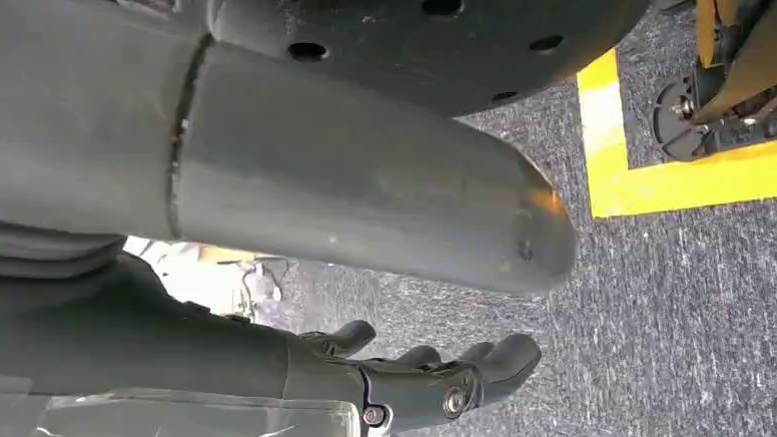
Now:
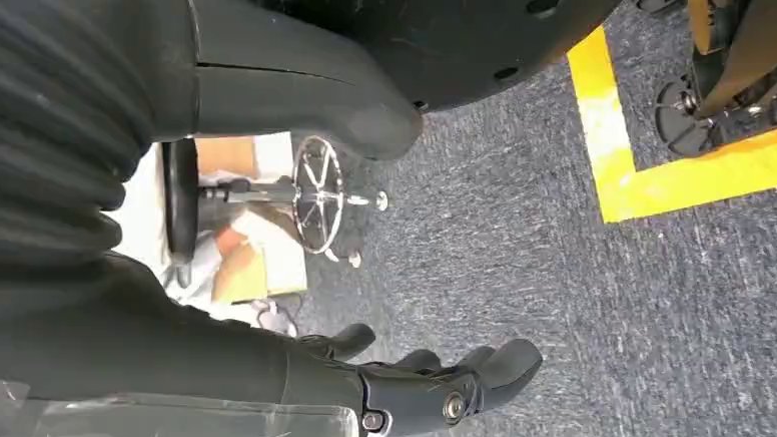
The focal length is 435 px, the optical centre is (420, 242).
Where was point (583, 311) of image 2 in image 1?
[563, 300]
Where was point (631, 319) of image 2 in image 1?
[608, 312]
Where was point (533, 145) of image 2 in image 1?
[530, 133]
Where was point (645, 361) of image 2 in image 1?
[617, 354]
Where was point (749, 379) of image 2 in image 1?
[712, 379]
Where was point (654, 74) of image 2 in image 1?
[657, 73]
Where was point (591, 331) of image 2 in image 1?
[569, 320]
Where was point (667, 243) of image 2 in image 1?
[651, 242]
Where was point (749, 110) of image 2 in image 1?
[744, 121]
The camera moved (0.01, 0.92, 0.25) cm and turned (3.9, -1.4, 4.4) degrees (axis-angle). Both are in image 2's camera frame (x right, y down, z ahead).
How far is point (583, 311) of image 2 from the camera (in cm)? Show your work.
Match in image 1: (563, 300)
Lens distortion: small
Corrected for the turn = (563, 300) rotated by (-3.9, 1.4, -4.4) degrees = (582, 319)
Disparity in y = 319 - 311 = 8 px, too small to triangulate
Estimated depth ≈ 41.9 cm
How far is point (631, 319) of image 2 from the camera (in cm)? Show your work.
Match in image 1: (608, 312)
Lens distortion: small
Corrected for the turn = (608, 312) rotated by (-3.9, 1.4, -4.4) degrees = (629, 328)
Disparity in y = 328 - 319 = 9 px, too small to triangulate
Estimated depth ≈ 38.0 cm
